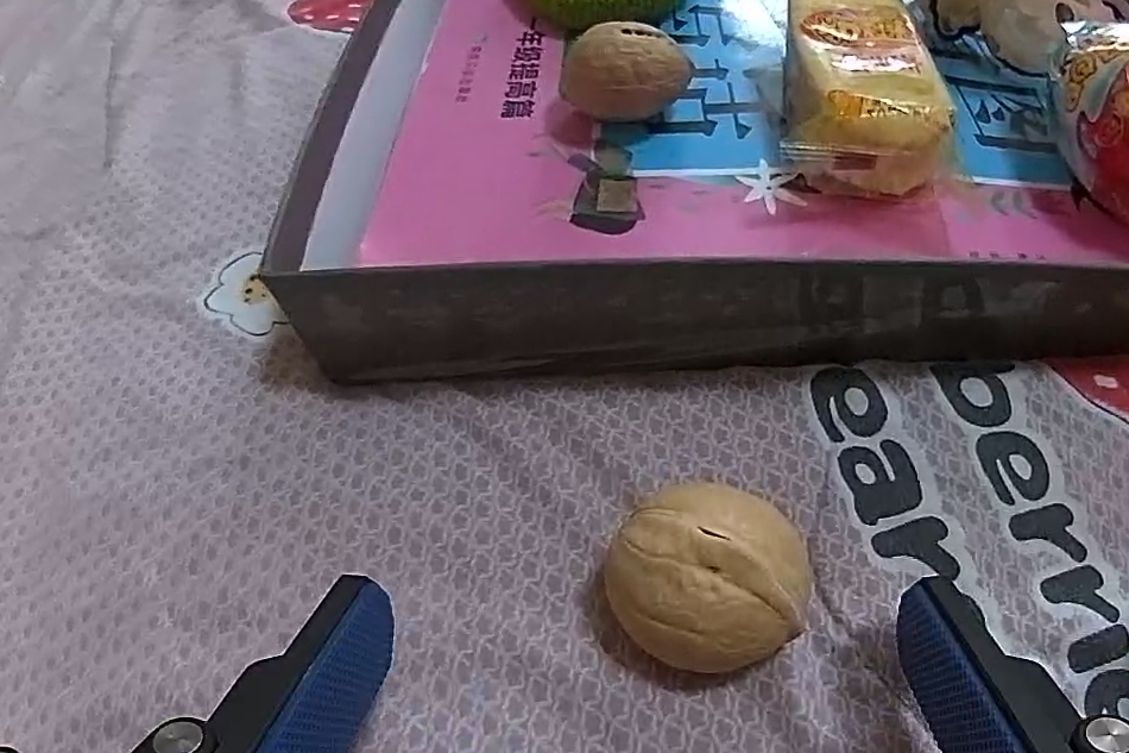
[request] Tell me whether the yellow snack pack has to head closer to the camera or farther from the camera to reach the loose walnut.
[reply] Closer
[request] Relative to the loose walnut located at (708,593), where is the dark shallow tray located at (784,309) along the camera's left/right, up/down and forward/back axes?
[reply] Right: 1.8 cm, up: 4.8 cm and forward: 3.5 cm
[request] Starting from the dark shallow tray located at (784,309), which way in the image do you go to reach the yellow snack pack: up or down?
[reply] Up
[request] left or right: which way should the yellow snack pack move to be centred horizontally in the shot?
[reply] Left
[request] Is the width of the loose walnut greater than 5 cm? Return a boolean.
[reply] False
